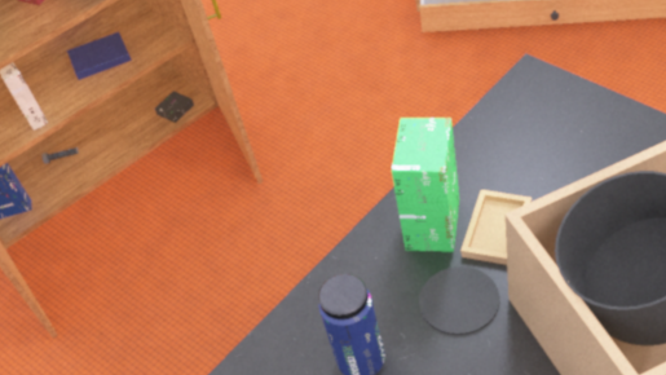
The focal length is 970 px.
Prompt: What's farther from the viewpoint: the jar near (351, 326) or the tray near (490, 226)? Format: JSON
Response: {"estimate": "tray"}

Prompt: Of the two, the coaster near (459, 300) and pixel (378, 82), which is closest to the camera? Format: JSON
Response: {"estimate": "coaster near (459, 300)"}

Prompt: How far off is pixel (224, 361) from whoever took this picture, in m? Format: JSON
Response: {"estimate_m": 1.22}

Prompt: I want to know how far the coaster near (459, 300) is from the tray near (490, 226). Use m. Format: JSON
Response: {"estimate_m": 0.13}

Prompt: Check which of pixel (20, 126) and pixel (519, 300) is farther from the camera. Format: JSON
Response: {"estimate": "pixel (20, 126)"}

